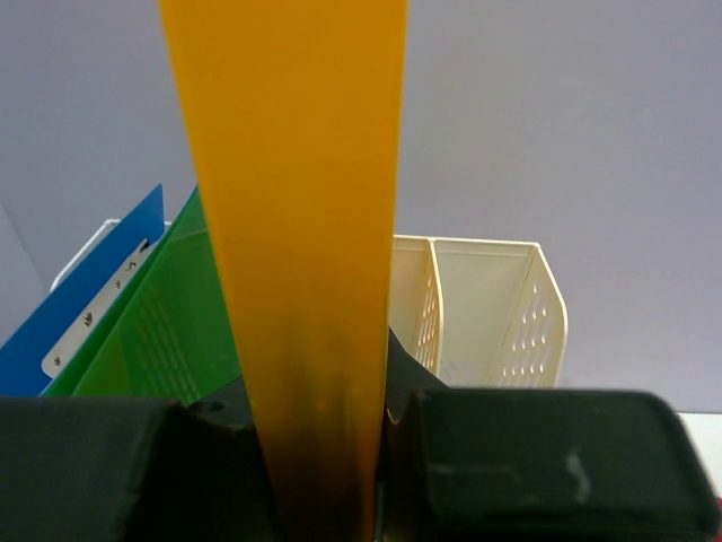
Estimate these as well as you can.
Q: How far away from the viewer does the surface at (557, 352) sit (inches)? Round it.
A: 11 inches.
Q: how far away is the blue folder at (96, 299) from the camera in this shot
Report lengths in inches. Round it.
A: 8 inches.
Q: If you stretched a string from the surface at (501, 478) straight to the green folder at (164, 329), how long would it be (inches)? Round it.
A: 9 inches.
Q: For my depth test, please say which of the surface at (144, 27) and the surface at (329, 469) is the farther object.
A: The surface at (144, 27).
Q: Is it the orange folder at (293, 215) or the green folder at (164, 329) that's farther from the camera?
A: The green folder.
Q: Which of the two, the surface at (501, 478) or the surface at (112, 127), is further from the camera?
A: The surface at (112, 127).
